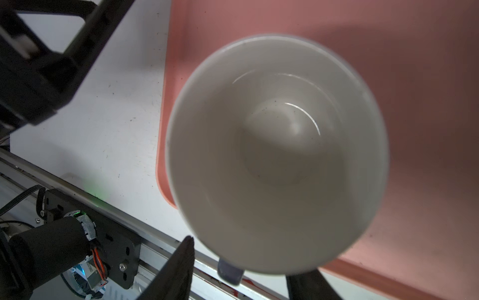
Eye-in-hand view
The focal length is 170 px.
### Please tell me how far I should go up or down in the end effector's frame to center on the lavender cup at (277, 155). In mm, please. Answer in JSON. Count down as positive.
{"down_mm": -22}

### Looking at the image, how far left or right of the fingertips is the lavender cup at (277, 155)? In mm, please. Answer in JSON. Positive means right.
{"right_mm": 31}

### How far ahead along the tool axis is the lavender cup at (277, 155) from the TCP? In mm, please. Answer in JSON.
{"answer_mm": 57}

